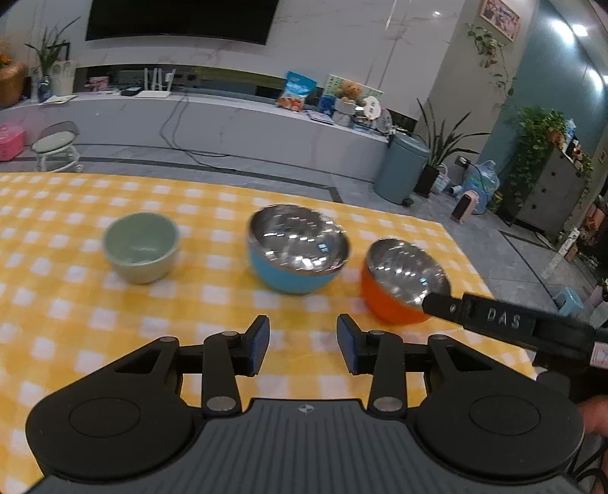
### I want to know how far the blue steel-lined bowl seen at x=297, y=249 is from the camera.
The blue steel-lined bowl seen at x=297, y=249 sits about 374 mm away.

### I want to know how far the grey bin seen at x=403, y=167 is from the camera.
The grey bin seen at x=403, y=167 sits about 1576 mm away.

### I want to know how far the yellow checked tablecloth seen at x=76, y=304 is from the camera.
The yellow checked tablecloth seen at x=76, y=304 sits about 247 mm away.

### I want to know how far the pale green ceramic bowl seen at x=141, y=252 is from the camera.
The pale green ceramic bowl seen at x=141, y=252 sits about 322 mm away.

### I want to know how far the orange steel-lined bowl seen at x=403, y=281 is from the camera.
The orange steel-lined bowl seen at x=403, y=281 sits about 383 mm away.

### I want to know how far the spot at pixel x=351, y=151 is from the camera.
The spot at pixel x=351, y=151 sits about 1694 mm away.

